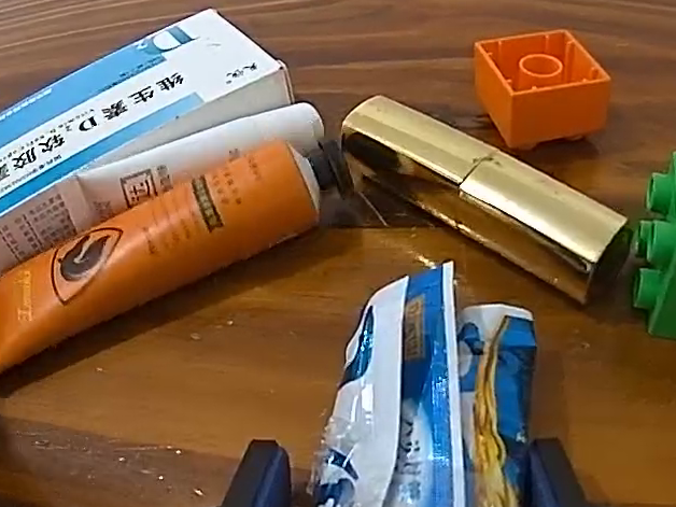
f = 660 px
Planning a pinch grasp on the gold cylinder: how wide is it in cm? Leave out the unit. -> 2.2
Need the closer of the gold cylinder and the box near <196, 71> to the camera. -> gold cylinder
